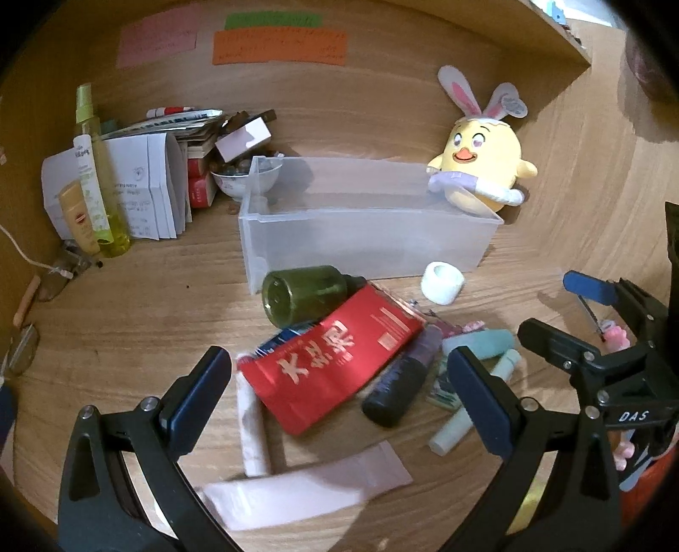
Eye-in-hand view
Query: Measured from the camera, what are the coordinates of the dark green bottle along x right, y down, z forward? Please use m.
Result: (-0.029, 0.014, 0.172)
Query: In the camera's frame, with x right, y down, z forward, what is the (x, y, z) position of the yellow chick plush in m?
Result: (0.223, -0.197, 0.328)
